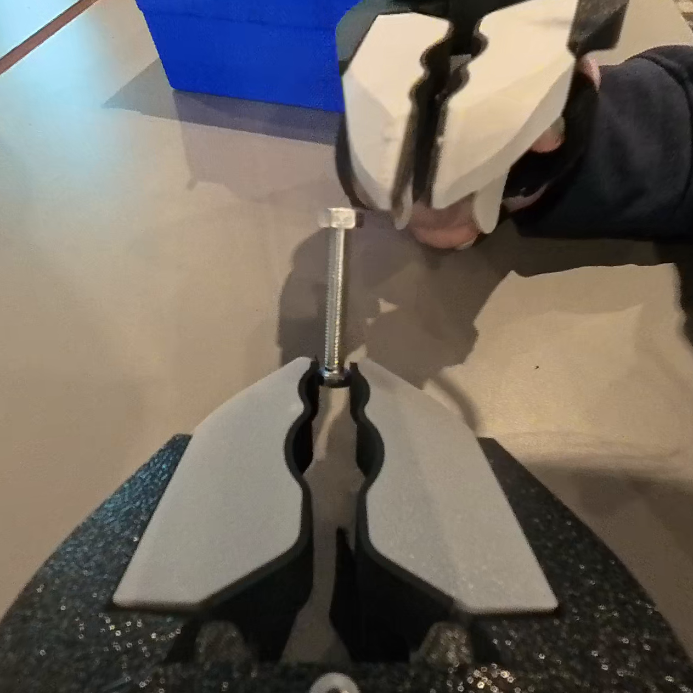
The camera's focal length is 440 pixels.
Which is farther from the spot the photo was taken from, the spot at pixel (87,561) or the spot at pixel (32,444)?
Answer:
In this photo, of the spot at pixel (87,561) and the spot at pixel (32,444), the more distant one is the spot at pixel (32,444).
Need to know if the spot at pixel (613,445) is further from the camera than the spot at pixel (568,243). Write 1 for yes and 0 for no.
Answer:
0
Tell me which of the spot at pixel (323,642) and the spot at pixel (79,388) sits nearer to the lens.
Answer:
Of the spot at pixel (323,642) and the spot at pixel (79,388), the one in front from the camera's view is the spot at pixel (323,642).
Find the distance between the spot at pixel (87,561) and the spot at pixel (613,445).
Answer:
In the real scene, the spot at pixel (87,561) and the spot at pixel (613,445) are separated by 18.5 centimeters, point to point.
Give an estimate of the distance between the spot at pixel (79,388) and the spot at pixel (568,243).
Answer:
The 3D distance between the spot at pixel (79,388) and the spot at pixel (568,243) comes to 26.1 centimeters.
